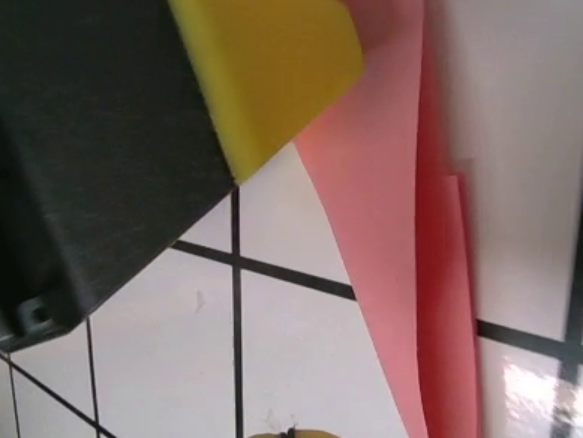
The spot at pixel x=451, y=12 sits 13 cm from the camera.
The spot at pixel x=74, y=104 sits 9 cm from the camera.
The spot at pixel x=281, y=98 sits 10 cm from the camera.
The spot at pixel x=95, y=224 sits 9 cm from the camera.
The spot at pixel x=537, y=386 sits 12 cm from the camera.
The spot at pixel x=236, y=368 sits 19 cm from the camera.
